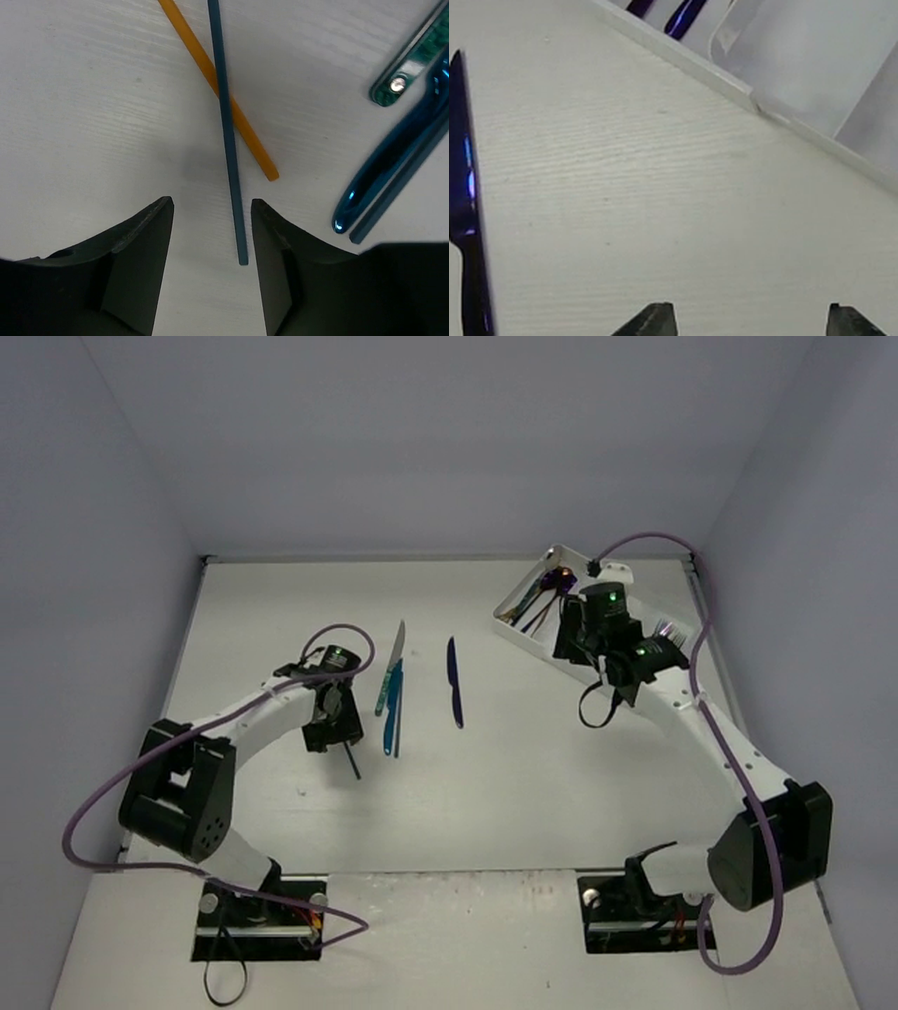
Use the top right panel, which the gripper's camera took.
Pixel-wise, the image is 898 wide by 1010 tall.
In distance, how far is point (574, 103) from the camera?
0.374 meters

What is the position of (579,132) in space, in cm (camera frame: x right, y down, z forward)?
(-5.4, -2.0, 37.0)

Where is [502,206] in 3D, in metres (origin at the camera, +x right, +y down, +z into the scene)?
(-0.099, 0.023, 0.375)

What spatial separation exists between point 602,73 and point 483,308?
15.3cm

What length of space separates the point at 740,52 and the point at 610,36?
80mm

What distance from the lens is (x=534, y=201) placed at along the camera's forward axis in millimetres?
370

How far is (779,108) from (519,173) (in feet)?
0.519

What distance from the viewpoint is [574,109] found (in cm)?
37.3

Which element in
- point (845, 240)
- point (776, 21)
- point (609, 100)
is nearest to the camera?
point (845, 240)

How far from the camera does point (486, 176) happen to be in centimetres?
38.0

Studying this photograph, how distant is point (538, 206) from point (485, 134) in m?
0.056

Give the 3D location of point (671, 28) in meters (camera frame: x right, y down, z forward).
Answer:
(0.000, -0.078, 0.361)

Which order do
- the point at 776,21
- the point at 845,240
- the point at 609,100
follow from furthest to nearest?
the point at 609,100 > the point at 776,21 > the point at 845,240

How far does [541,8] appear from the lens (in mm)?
388

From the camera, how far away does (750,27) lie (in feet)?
1.141

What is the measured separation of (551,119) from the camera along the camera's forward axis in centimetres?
37.6

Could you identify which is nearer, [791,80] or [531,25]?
[791,80]

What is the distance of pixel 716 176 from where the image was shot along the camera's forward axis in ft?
1.134

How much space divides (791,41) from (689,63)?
62 millimetres

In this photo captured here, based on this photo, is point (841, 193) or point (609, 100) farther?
point (609, 100)

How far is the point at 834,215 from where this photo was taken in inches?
12.82

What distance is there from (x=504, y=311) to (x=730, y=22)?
209mm

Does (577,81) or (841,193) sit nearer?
(841,193)
